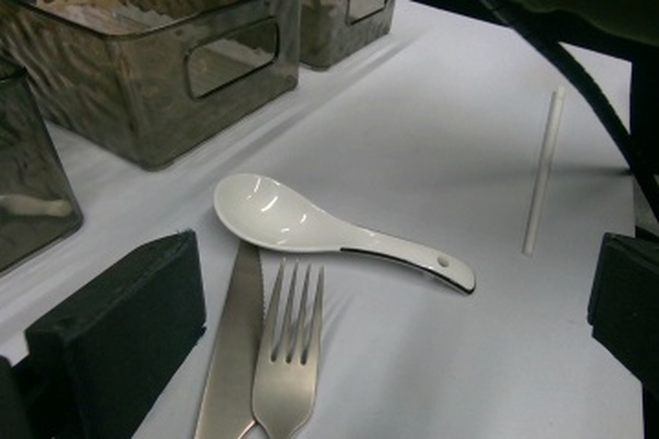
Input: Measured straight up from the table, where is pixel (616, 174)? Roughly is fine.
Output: Roughly 0.00 m
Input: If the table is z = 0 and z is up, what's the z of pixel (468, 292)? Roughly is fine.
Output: Roughly 0.00 m
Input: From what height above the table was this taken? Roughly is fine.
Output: Roughly 0.16 m
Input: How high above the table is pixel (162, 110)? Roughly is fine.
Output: Roughly 0.04 m
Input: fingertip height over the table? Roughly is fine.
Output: Roughly 0.07 m
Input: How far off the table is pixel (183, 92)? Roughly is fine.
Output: Roughly 0.04 m
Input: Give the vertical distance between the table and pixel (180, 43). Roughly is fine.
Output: Roughly 0.07 m
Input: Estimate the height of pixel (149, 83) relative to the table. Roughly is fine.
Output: Roughly 0.05 m
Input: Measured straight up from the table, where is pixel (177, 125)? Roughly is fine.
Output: Roughly 0.02 m
